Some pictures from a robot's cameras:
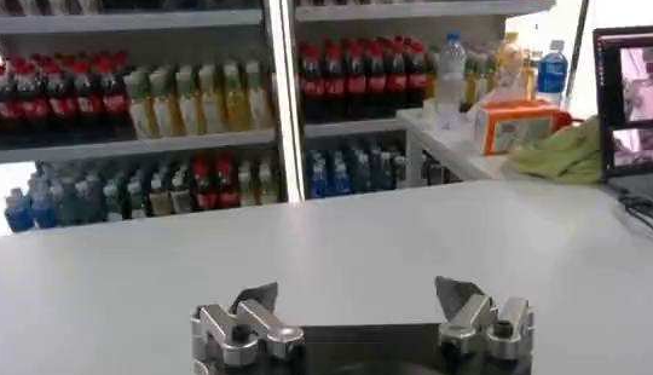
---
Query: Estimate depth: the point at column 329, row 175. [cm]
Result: 144.7 cm
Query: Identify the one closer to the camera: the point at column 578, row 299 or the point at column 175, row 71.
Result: the point at column 578, row 299
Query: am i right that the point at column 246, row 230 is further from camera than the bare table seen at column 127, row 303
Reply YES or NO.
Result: YES
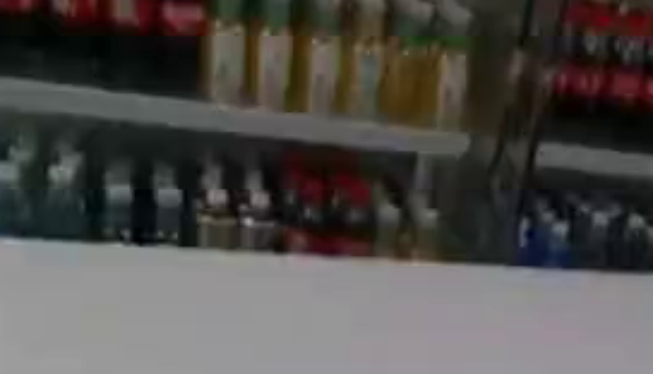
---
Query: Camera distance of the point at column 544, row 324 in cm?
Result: 51.2 cm
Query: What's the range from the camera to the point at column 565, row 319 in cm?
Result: 52.5 cm
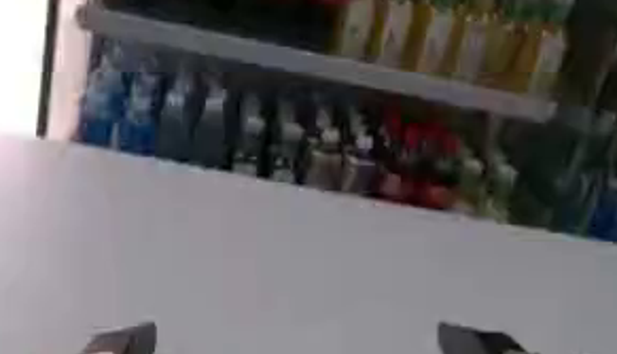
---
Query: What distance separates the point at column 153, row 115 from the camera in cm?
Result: 129.6 cm
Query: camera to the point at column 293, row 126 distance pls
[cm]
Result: 133.6 cm
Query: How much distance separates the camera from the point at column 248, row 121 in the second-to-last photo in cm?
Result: 128.0 cm
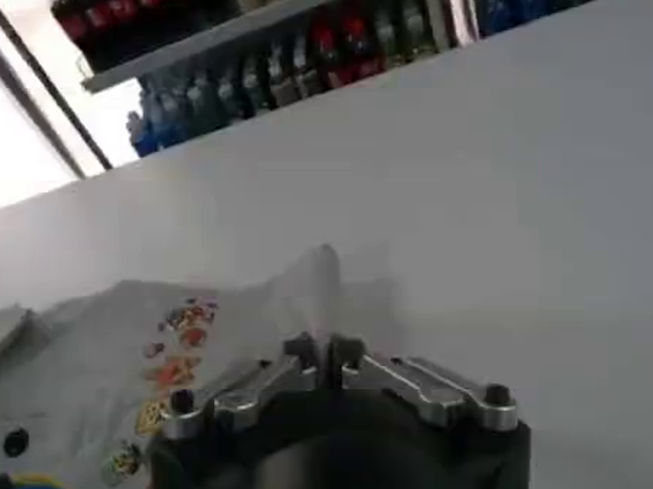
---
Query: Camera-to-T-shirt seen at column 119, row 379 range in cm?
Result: 27.0 cm
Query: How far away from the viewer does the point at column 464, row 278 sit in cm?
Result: 25.2 cm
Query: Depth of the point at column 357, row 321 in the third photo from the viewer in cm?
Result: 39.7 cm
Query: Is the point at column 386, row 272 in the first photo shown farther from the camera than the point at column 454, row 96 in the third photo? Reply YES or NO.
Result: NO
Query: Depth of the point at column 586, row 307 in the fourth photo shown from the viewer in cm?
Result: 21.6 cm
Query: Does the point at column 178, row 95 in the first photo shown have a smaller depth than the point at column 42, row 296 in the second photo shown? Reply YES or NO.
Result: NO
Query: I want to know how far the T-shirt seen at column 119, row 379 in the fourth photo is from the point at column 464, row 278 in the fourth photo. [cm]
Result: 20.0 cm
